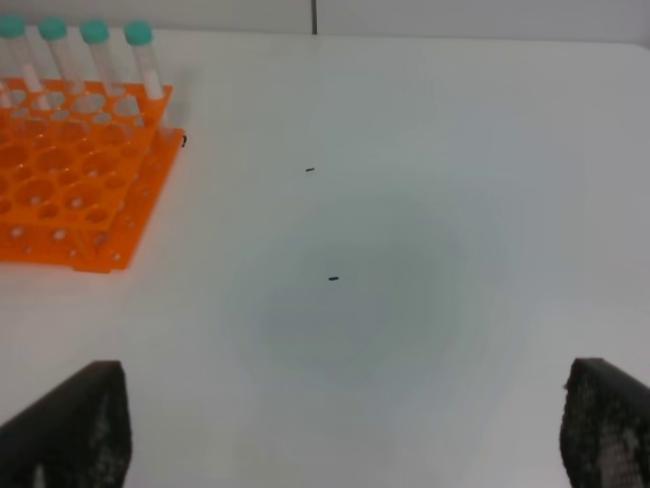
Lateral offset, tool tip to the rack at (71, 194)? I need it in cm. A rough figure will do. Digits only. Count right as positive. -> -19
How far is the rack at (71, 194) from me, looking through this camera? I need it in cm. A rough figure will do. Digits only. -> 46
